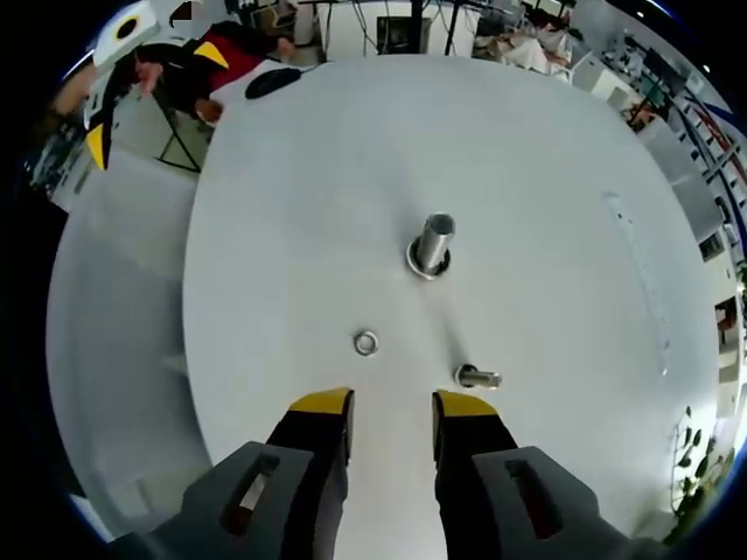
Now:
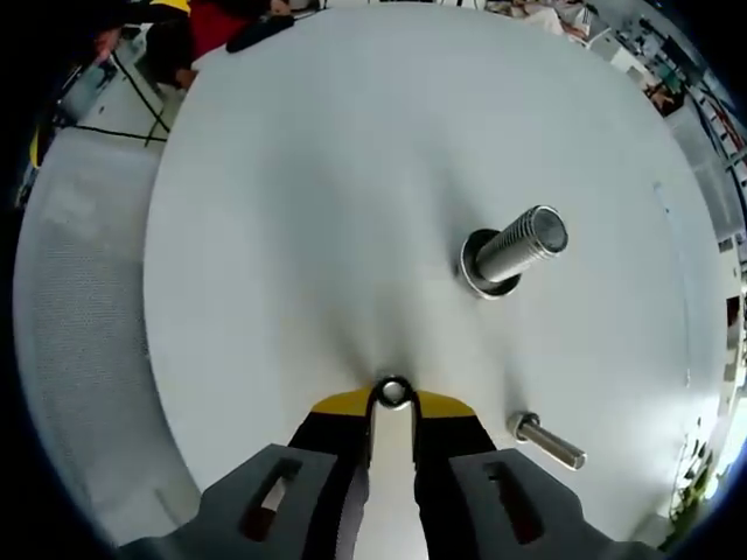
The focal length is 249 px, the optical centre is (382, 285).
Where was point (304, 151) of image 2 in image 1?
[312, 189]
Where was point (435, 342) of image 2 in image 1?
[394, 309]
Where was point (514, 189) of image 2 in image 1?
[454, 211]
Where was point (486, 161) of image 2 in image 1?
[435, 194]
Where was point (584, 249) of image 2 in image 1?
[514, 249]
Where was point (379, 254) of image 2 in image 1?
[359, 255]
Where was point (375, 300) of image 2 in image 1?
[355, 282]
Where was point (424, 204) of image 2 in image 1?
[388, 224]
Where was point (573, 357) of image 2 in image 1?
[508, 328]
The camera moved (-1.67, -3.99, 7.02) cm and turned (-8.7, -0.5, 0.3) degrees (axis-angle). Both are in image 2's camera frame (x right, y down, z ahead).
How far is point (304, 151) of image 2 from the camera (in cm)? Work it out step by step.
In image 1: (312, 189)
Lens distortion: too large to triangulate
Estimated depth ~ 14.4 cm
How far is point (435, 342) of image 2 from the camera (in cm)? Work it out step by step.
In image 1: (394, 309)
Lens distortion: small
Corrected for the turn = (394, 309) rotated by (8.7, 0.5, -0.3) degrees = (396, 271)
Shift in y = 271 - 342 = -71 px
Pixels from centre = 271 - 285 = -14 px
Depth = (focal length * move down - pixels from centre * move ahead) / shift = (249 * (-3.99) - (-14) * 7.02) / (-71) = (-993.51 - (-98.28)) / (-71) = -895.23 / (-71) = 12.6 cm
